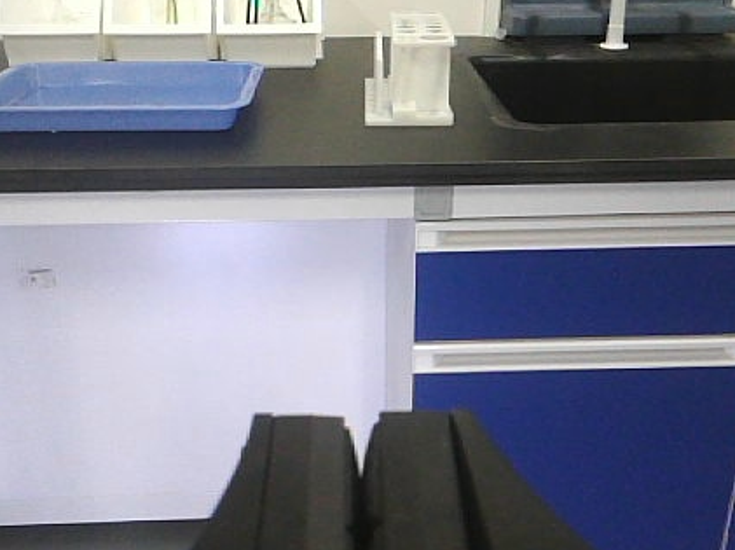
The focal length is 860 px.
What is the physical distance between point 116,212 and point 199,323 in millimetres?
479

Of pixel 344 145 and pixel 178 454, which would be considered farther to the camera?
pixel 178 454

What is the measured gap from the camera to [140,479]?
56.34 inches

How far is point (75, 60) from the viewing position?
4.135 feet

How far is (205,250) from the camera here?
1.273 meters

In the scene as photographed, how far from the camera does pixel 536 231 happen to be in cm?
89.8

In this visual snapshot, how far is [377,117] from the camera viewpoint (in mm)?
981

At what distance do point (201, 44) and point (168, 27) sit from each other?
5.2 centimetres

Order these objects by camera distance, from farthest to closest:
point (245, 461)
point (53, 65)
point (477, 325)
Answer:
point (53, 65), point (477, 325), point (245, 461)

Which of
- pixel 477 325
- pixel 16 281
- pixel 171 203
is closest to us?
pixel 171 203

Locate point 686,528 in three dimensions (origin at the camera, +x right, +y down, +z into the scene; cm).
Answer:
(38.2, 30.2, 105.6)

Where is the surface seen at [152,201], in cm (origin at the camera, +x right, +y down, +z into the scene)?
(-21.2, -7.2, 85.5)

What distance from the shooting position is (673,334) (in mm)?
955

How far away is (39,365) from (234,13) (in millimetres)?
618

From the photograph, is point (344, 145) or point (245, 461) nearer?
point (245, 461)

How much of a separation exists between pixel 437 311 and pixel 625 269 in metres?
0.204

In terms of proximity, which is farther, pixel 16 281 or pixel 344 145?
pixel 16 281

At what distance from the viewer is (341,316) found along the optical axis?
132.5 cm

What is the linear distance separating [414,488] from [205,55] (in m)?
1.238

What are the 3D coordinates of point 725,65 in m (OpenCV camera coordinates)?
(0.555, -0.325, 1.345)

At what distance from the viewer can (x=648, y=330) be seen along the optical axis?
952 millimetres

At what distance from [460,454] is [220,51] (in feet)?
4.107

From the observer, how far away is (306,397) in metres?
1.378
